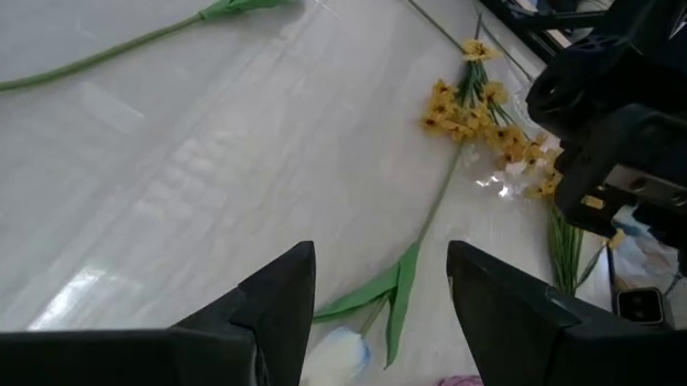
(1) which one is more distant point [208, 225] or point [95, 219]
Solution: point [208, 225]
(2) the depth at point [284, 143]? [metres] Digits only.
Solution: 0.30
(3) Is point [93, 197] further away from the camera than point [364, 222]?
Solution: No.
(4) Point [101, 209] vs point [433, 218], which is nearer the lens?
Solution: point [101, 209]
(5) Not the pixel distance, the real one: how far is point [284, 143] from point [101, 209]? [metres] Digits only.
Solution: 0.14
